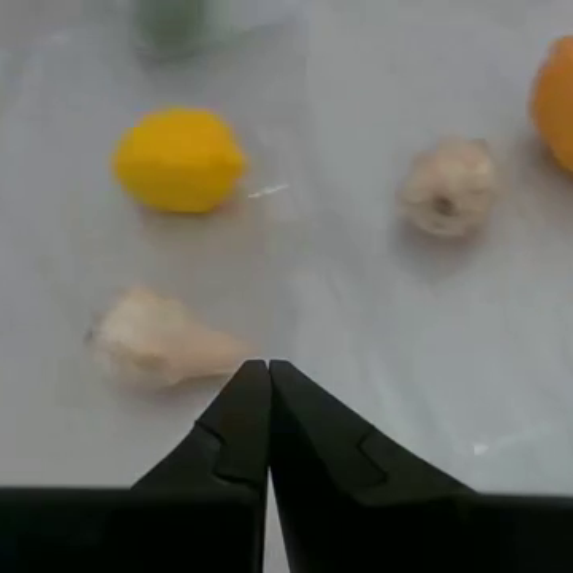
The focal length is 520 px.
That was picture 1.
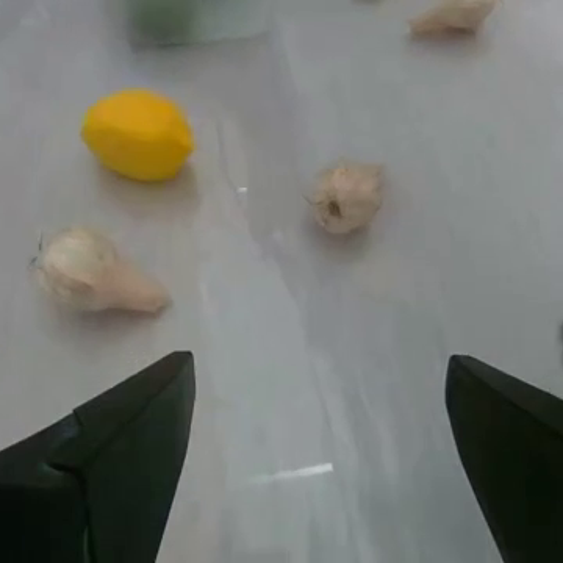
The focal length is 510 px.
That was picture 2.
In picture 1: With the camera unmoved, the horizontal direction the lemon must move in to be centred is right.
